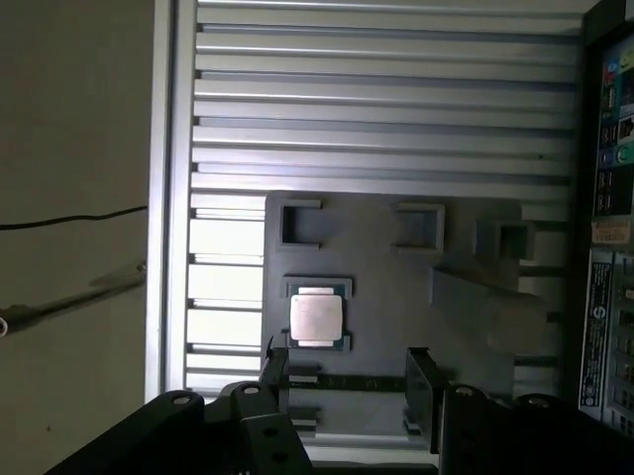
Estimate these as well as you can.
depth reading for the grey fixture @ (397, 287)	33.2 cm.
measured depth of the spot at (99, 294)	61.8 cm.
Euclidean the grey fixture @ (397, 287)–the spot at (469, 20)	23.5 cm.
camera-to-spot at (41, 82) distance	115.5 cm.
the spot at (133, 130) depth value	115.9 cm.
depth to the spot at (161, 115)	33.3 cm.
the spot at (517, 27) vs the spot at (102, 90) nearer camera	The spot at (517, 27).
